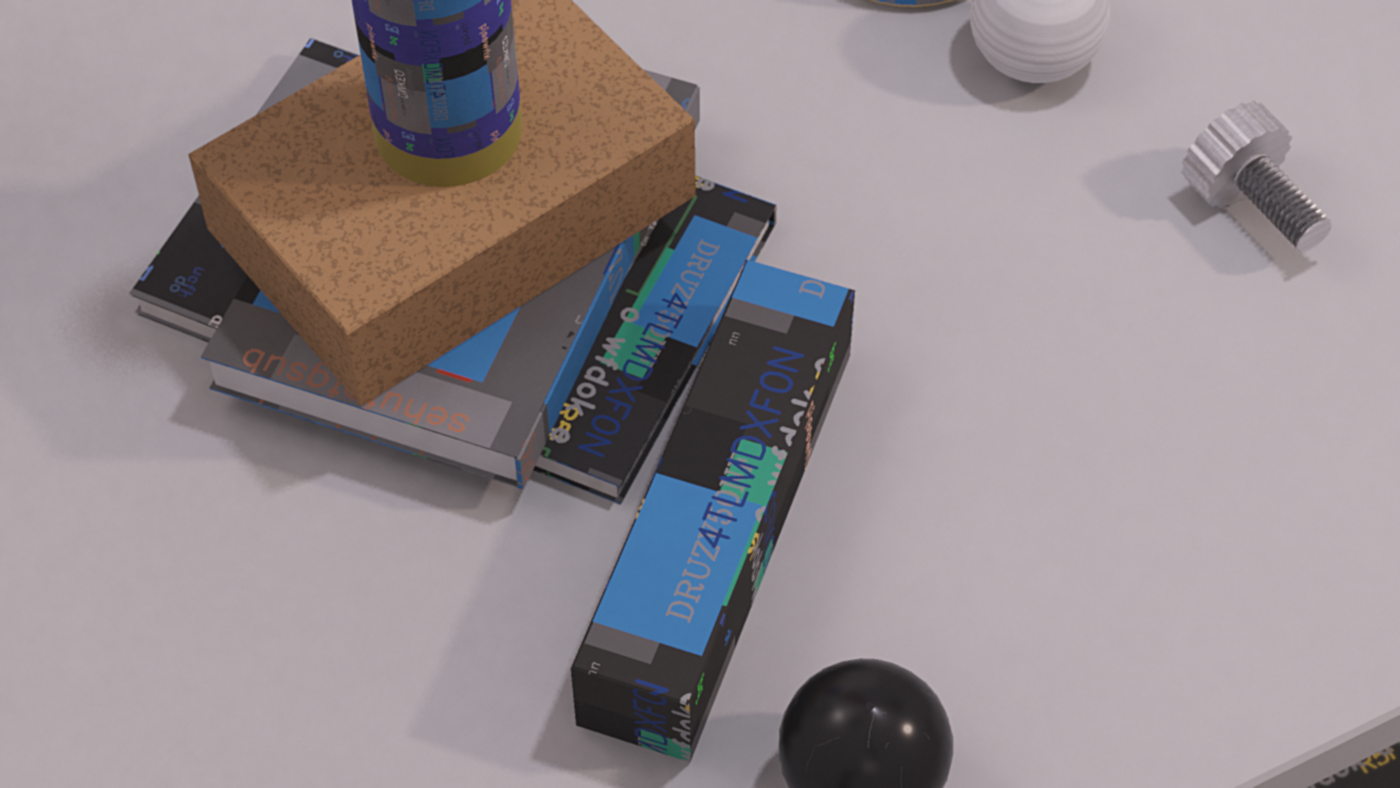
Taking depth into account, what's the distance between the bolt at column 1253, row 172 and point column 225, row 304 in inches?
Answer: 14.5 in
How far off is point column 225, row 304 from whoever took this picture in inches?
Answer: 36.5 in
Estimate the distance between the camera and point column 683, row 734. Measure in inches.
Answer: 32.5 in
What is the distance between the ball at column 865, row 730 and the box at column 434, row 248, measured point to point in inches?
Answer: 8.4 in
distance from point column 683, row 734 to point column 313, row 750 in inches?
Answer: 4.8 in
